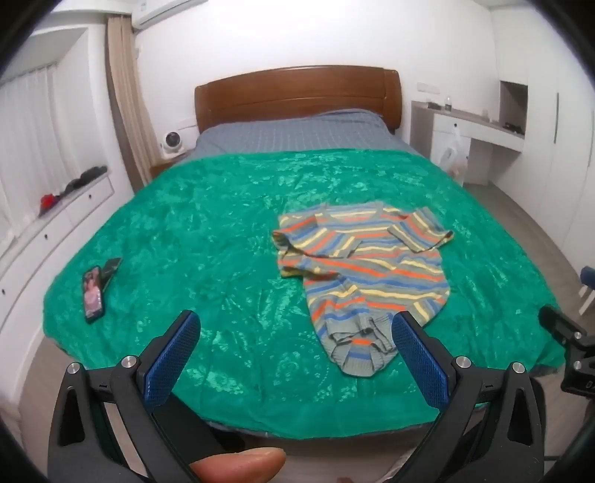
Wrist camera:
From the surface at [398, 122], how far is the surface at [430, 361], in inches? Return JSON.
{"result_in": 83.7}

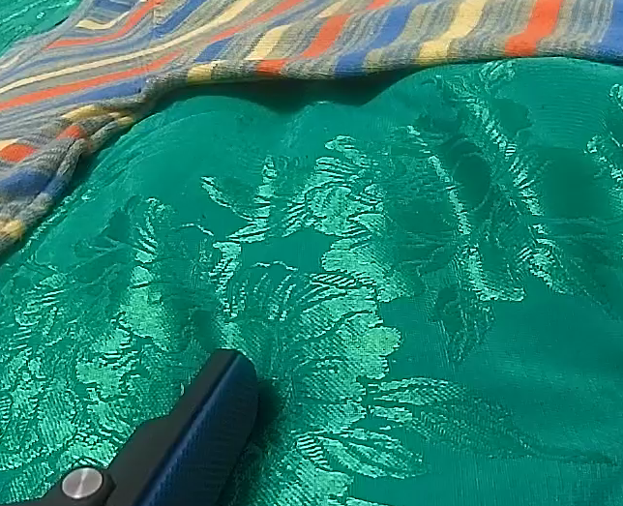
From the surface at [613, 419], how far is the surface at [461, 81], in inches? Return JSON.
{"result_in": 4.5}

